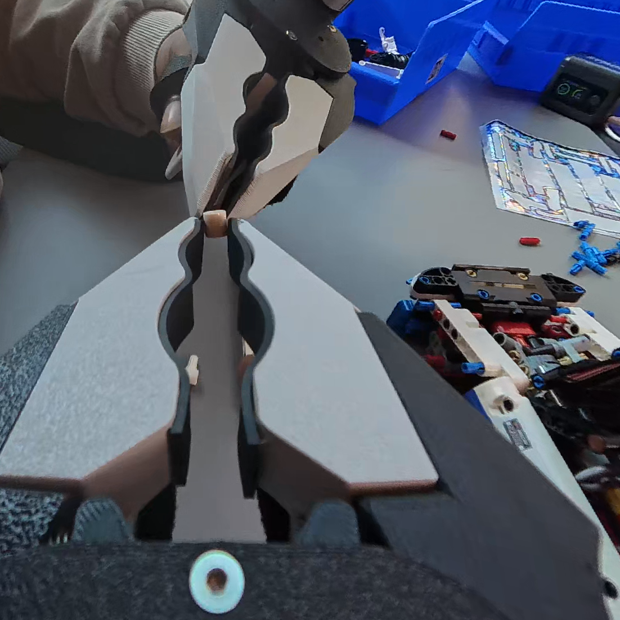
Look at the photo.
**Question:** Distance of pixel [85, 415] from the lens?
(A) 39 mm
(B) 68 mm
(C) 23 mm
**Answer:** (B) 68 mm

**Question:** Distance of pixel [274, 382] from the lens?
(A) 80 mm
(B) 56 mm
**Answer:** (A) 80 mm

**Question:** Distance of pixel [350, 439] from the lens?
(A) 74 mm
(B) 20 mm
(C) 144 mm
(D) 38 mm
**Answer:** (A) 74 mm

